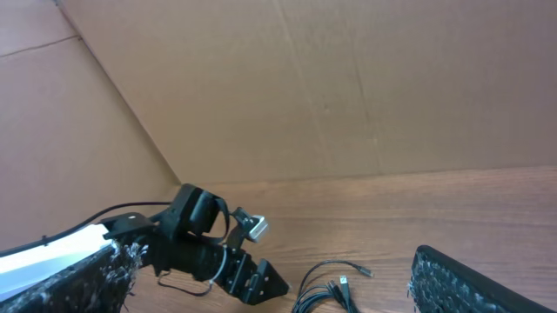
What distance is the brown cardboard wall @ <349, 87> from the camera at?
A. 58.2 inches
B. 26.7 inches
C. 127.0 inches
B
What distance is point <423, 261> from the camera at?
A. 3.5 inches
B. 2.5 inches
A
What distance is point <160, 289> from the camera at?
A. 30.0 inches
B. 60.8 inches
A
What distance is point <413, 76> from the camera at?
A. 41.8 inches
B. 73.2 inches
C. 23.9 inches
C
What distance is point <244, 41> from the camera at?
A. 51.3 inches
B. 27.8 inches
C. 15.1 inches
B
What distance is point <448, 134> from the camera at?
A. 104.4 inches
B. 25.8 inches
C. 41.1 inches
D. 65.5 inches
B
